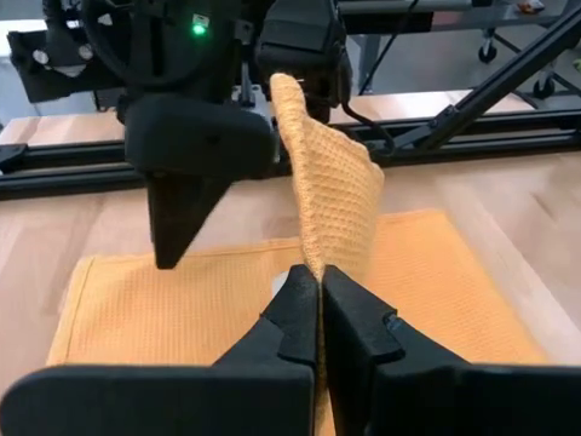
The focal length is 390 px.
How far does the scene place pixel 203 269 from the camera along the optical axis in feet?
1.156

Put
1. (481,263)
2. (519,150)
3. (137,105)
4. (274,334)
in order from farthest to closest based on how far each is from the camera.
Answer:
1. (519,150)
2. (481,263)
3. (137,105)
4. (274,334)

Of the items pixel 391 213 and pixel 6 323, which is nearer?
pixel 6 323

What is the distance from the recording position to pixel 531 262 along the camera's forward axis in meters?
0.361

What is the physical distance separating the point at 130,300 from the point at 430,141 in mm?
359

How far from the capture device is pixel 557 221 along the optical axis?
0.403m

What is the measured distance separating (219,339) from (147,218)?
0.167 metres

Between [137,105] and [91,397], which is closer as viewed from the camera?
[91,397]

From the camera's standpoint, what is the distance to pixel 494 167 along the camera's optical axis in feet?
1.557

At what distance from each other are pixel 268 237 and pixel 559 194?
1.078 ft

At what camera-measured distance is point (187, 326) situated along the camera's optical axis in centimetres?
30.9

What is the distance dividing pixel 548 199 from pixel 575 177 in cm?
6.6

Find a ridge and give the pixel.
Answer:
[310,145]

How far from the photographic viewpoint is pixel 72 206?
16.42 inches

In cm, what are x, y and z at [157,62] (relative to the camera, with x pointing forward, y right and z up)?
(20.0, -6.8, 8.0)

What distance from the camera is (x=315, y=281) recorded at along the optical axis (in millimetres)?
95

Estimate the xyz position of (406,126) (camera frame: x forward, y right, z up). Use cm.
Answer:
(49.9, 14.6, 11.5)

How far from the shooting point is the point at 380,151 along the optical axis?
1.494 ft
